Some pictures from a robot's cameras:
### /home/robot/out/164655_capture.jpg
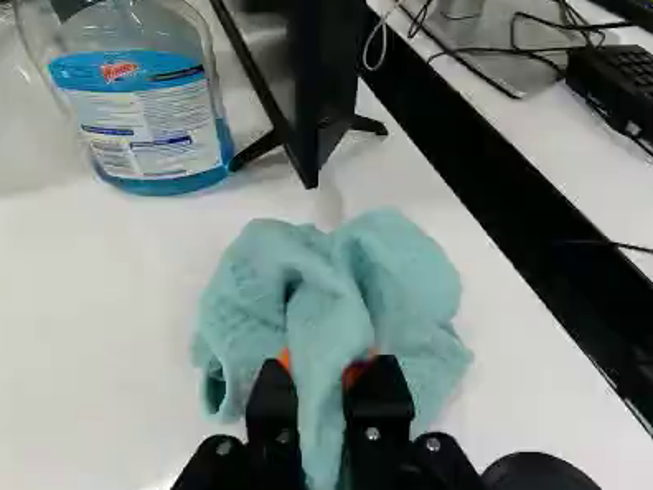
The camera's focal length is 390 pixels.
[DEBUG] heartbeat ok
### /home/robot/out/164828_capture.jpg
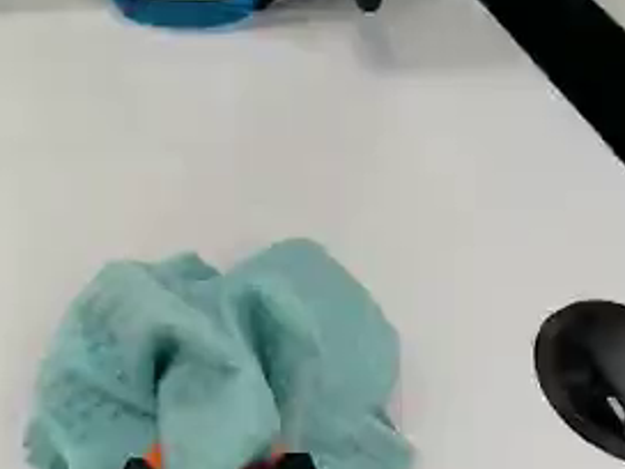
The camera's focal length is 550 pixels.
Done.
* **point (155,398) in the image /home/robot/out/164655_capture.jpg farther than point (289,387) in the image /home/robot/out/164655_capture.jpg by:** 10.8 cm
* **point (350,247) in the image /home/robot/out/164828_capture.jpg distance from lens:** 32.0 cm
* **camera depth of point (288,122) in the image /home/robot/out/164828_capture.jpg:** 37.5 cm
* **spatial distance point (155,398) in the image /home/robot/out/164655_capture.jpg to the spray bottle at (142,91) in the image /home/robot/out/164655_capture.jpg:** 19.5 cm
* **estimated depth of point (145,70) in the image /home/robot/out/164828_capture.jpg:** 38.5 cm
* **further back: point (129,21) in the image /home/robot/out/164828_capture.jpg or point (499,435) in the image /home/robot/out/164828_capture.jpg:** Point (129,21) in the image /home/robot/out/164828_capture.jpg
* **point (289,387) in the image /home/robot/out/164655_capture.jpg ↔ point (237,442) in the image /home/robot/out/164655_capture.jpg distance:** 2.4 cm
